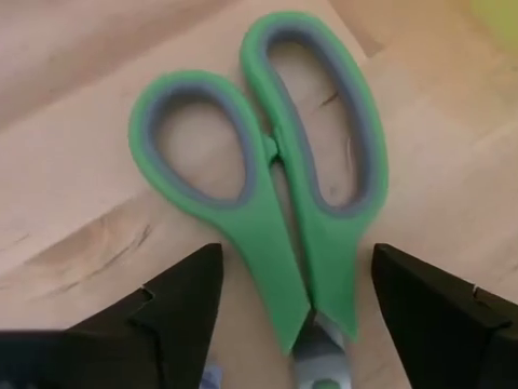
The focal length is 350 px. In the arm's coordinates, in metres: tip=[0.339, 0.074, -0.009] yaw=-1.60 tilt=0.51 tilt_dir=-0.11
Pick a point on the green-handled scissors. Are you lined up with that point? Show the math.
Green-handled scissors: at (245, 216)
Spot straight below the gripper: (302, 256)
Gap right in the picture: about -0.018 m
Gap up in the picture: about 0.011 m
Picture right, in the arm's axes = (cos(yaw), sin(yaw)) = (cos(-1.60), sin(-1.60)) = (-0.029, -1.000)
Picture up, in the arm's axes = (-sin(yaw), cos(yaw)) = (1.000, -0.029)
Move = gap right * picture right + gap up * picture up = -0.018 * (-0.029, -1.000) + 0.011 * (1.000, -0.029) = (0.012, 0.018) m
New position = tip + move = (0.339, 0.074) + (0.012, 0.018) = (0.351, 0.092) m
Length of the move = sqrt(0.012^2 + 0.018^2) = 0.022 m
Lined up (within 0.02 m)? 0.022 >= 0.02, so no
